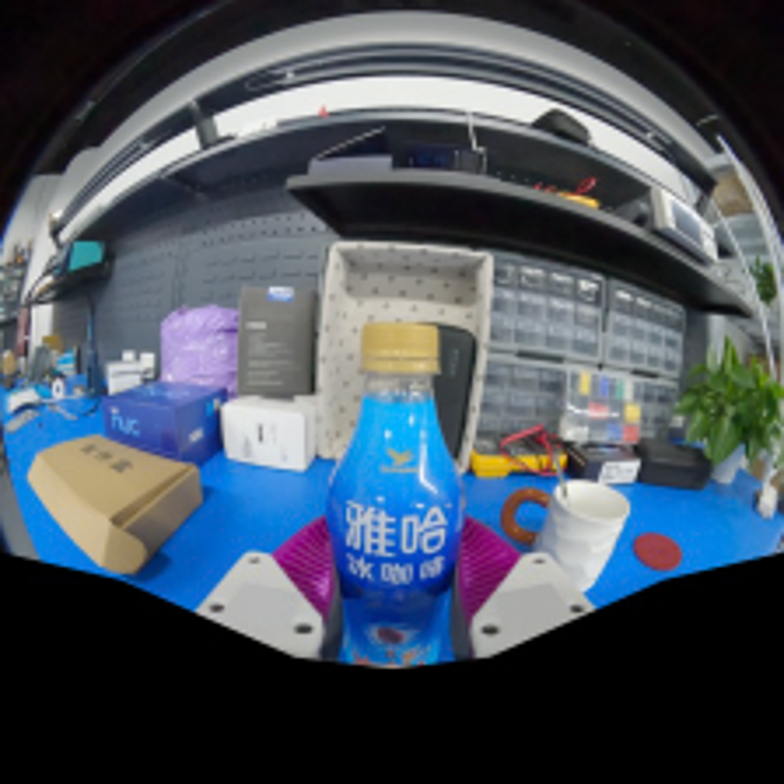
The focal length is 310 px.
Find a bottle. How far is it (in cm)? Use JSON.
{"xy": [397, 502], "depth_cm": 9.2}
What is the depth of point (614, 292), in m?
0.48
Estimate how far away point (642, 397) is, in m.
0.51
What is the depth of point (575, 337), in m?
0.51
